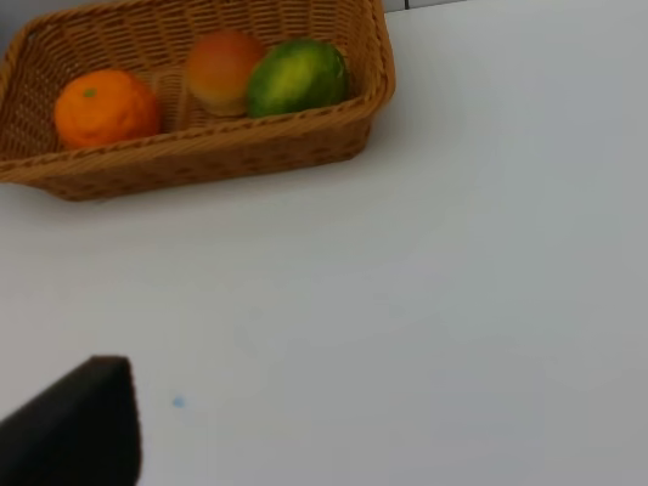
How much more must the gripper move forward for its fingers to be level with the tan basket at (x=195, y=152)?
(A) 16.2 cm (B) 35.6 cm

(B) 35.6 cm

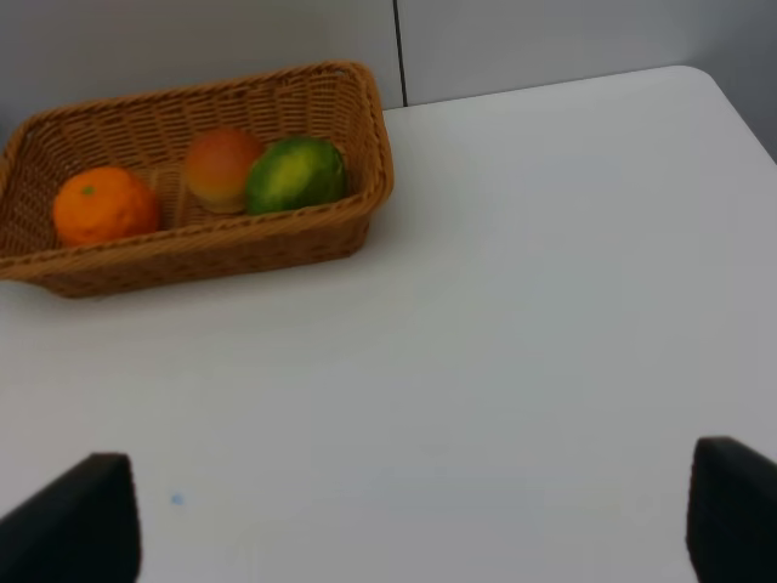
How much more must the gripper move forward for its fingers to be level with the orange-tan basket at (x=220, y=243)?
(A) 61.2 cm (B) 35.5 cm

(B) 35.5 cm

